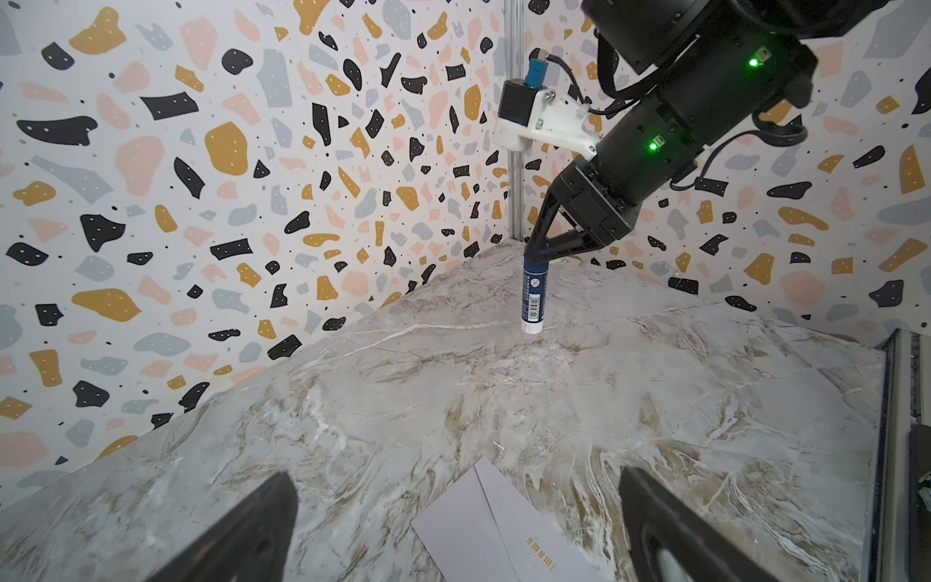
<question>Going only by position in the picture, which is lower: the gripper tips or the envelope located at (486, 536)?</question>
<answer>the envelope located at (486, 536)</answer>
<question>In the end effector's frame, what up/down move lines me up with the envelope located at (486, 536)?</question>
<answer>down: 26.0 cm</answer>
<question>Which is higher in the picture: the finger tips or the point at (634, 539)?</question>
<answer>the finger tips</answer>
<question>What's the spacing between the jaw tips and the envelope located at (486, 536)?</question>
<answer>29.7 cm</answer>
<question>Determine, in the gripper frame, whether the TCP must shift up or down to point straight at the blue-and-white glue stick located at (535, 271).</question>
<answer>down</answer>
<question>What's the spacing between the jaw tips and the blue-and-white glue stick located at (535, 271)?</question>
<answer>27.0 cm</answer>
